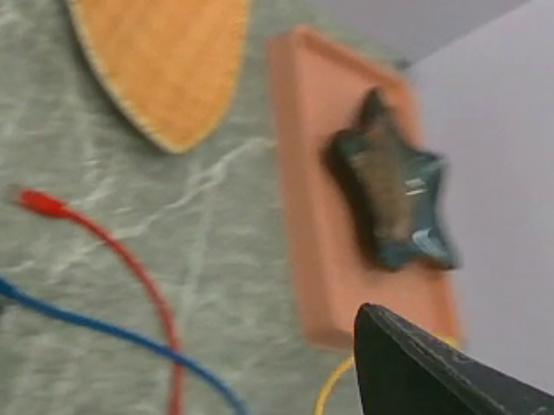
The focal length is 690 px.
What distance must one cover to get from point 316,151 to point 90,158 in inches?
10.51

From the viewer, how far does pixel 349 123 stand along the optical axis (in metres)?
0.790

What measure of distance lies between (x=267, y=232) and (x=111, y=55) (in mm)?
214

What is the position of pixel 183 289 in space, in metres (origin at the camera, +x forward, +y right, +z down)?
(0.541, -0.075, 0.066)

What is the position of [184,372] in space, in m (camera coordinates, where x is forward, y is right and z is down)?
(0.514, -0.070, 0.126)

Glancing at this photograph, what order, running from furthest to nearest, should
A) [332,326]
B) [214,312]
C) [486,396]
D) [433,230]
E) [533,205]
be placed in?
[533,205], [433,230], [332,326], [214,312], [486,396]

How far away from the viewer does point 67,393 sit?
433 mm

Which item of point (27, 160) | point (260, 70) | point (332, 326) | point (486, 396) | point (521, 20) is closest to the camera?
point (486, 396)

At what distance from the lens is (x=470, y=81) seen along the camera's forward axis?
0.947 metres

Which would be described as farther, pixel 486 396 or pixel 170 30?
pixel 170 30

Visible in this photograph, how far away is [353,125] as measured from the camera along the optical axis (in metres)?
0.786

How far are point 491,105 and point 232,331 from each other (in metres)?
0.523

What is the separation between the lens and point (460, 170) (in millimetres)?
932

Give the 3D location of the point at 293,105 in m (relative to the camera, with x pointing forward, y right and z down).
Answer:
(0.700, 0.015, -0.101)

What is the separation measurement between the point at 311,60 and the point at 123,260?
36.8 centimetres

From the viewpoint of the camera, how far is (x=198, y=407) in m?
0.512

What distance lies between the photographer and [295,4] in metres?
0.828

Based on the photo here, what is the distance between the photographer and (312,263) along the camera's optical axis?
25.23 inches

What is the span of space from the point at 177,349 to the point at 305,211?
0.669 feet

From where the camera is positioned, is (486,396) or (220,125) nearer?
(486,396)

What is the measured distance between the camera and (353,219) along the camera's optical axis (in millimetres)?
726

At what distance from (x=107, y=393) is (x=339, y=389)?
26.0 cm

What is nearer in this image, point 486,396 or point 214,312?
point 486,396
